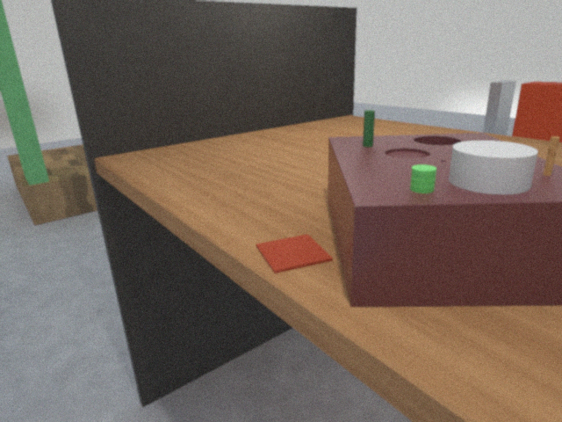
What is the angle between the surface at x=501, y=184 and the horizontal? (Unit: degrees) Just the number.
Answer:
90
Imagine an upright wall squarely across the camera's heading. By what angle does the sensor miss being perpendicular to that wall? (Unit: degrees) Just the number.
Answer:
68
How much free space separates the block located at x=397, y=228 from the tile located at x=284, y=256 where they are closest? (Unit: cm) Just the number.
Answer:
0.7
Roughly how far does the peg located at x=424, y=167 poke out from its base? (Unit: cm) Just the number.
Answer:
1.5
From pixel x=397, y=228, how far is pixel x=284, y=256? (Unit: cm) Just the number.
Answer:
12.0
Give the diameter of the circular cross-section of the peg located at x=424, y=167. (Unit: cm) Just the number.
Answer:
1.6
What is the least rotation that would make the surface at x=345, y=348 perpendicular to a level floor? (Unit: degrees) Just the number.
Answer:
0
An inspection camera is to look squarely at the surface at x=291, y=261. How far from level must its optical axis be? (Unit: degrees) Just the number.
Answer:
90
